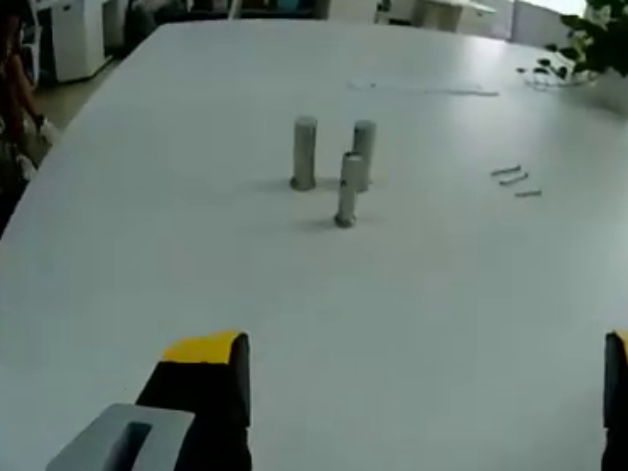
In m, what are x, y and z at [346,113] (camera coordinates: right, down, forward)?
(0.040, -0.161, 0.457)

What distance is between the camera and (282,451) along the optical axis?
0.168 metres

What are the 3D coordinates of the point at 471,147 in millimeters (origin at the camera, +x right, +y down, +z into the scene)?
(197, -110, 408)

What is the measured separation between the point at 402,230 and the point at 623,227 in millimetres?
269

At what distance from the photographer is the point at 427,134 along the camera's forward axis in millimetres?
429

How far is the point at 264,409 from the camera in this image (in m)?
0.186

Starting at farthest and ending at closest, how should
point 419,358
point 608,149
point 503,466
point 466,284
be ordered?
point 608,149
point 466,284
point 419,358
point 503,466

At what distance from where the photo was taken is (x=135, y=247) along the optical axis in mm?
269

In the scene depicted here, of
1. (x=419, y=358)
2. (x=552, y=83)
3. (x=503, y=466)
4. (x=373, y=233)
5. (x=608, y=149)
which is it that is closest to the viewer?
(x=503, y=466)

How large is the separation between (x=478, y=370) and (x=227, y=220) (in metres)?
0.222

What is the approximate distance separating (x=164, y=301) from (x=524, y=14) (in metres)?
1.816

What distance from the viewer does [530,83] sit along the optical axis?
0.676m

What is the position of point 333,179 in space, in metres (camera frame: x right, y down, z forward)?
(0.019, -0.054, 0.343)

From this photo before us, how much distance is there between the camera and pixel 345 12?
8.149 feet

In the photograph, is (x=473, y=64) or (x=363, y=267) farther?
(x=473, y=64)

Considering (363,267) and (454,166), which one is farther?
(454,166)

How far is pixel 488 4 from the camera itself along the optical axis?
311.0cm

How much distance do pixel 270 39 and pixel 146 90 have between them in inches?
14.70

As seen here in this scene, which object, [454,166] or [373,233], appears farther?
[454,166]

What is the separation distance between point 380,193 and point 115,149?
31.2cm

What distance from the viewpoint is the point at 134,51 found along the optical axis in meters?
0.667

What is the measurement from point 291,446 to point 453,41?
1.120 m

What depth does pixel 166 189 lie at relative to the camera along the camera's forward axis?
322 mm
